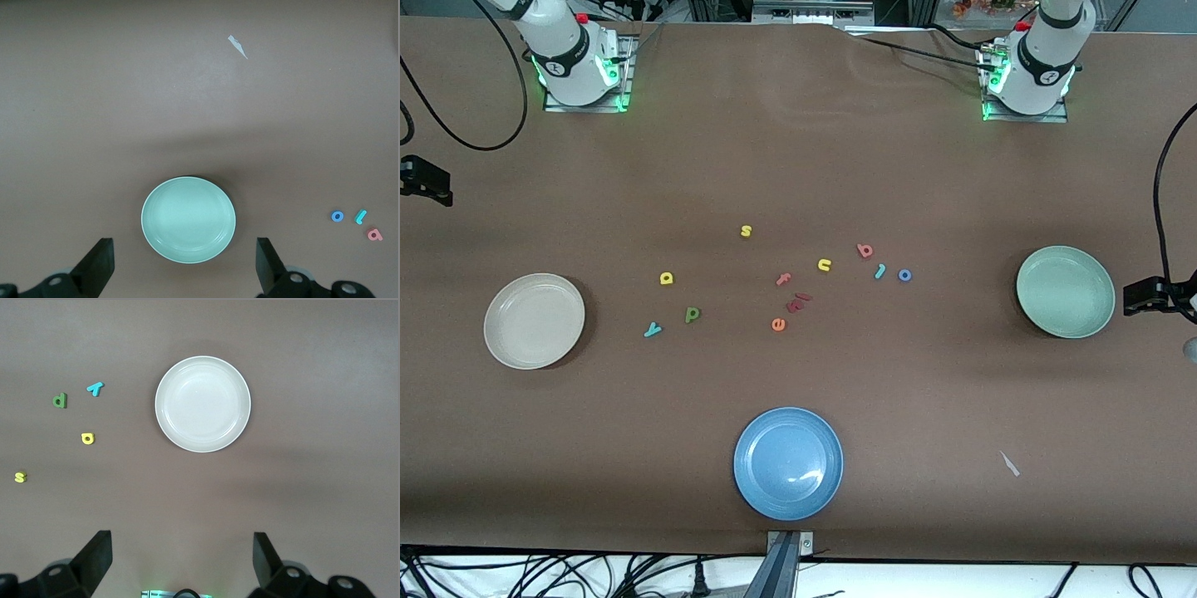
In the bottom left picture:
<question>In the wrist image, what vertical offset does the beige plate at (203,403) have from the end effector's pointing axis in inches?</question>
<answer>Up by 4.6 inches.</answer>
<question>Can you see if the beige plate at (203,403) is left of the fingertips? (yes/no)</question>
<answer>No.</answer>
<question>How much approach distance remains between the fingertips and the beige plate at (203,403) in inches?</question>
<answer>Around 14.5 inches.</answer>
